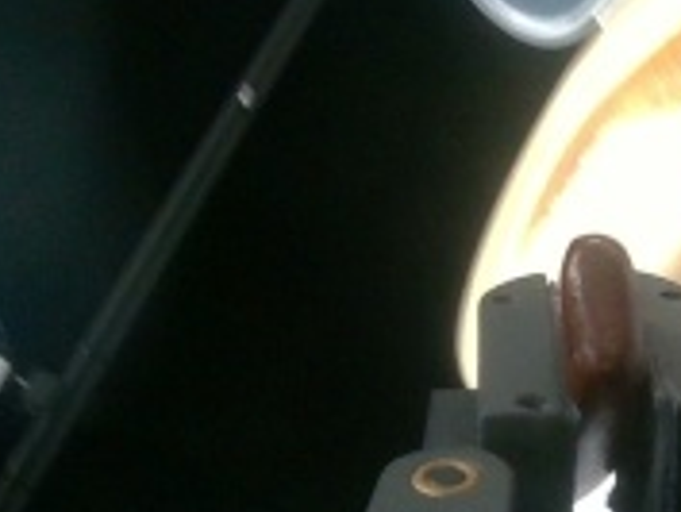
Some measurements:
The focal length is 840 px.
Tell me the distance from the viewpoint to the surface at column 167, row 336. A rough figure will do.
~1.3 meters.

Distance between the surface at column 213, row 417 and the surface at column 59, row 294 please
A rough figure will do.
~0.3 meters.

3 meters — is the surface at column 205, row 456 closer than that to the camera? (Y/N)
Y.

